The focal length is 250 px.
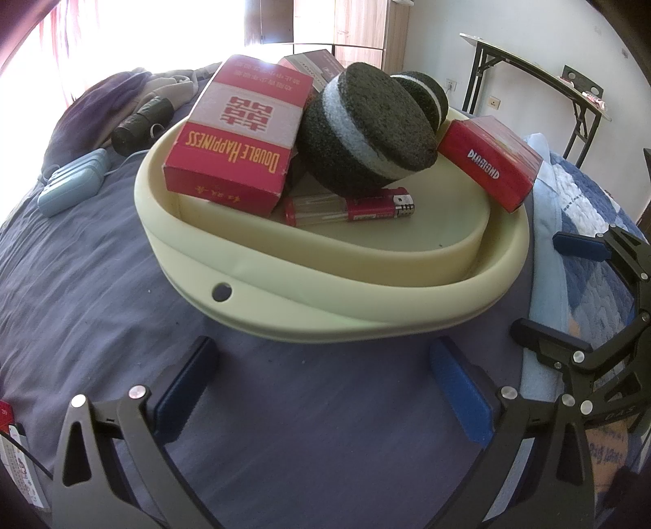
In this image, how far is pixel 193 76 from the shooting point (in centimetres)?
27.3

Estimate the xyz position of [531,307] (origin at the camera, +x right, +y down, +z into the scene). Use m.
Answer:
(0.137, 0.023, 0.120)

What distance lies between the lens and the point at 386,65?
99.5 centimetres

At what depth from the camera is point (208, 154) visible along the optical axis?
0.279 feet

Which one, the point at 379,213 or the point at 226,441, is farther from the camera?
the point at 379,213

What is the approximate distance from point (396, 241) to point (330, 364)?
2.93 inches

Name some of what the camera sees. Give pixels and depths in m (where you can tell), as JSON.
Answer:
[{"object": "folding table", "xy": [539, 73]}, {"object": "pale yellow oval basin", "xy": [285, 301], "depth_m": 0.079}, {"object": "red lighter", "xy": [350, 208], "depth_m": 0.136}, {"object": "light blue case", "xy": [73, 183]}]

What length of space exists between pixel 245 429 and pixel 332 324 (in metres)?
0.066

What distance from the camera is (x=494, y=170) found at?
9.5 cm

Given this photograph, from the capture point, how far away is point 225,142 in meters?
0.088

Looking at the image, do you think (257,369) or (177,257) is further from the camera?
(257,369)

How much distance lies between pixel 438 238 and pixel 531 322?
0.076m

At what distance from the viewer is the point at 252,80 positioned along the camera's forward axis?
0.306 feet

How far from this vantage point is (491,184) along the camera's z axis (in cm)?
9.9

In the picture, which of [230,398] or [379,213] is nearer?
[230,398]

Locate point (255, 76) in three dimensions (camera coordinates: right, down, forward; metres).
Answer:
(-0.034, -0.099, 0.094)

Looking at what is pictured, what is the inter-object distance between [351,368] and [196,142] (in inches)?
4.68

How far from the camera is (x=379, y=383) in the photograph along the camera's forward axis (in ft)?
0.339
